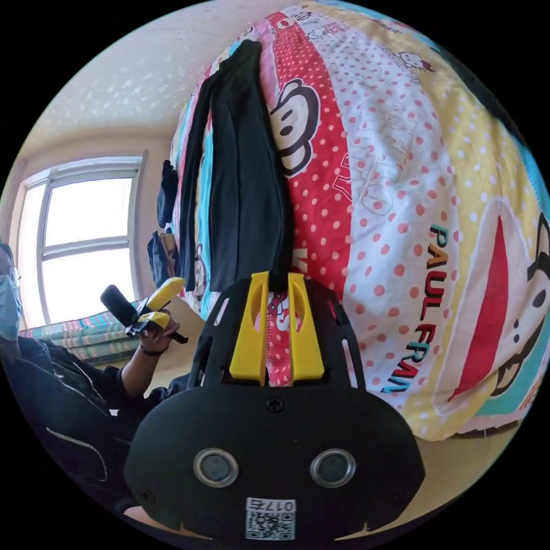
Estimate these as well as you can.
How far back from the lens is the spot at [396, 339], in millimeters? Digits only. 95
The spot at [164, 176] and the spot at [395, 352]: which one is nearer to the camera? spot at [395, 352]
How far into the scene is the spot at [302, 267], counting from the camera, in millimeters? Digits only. 166
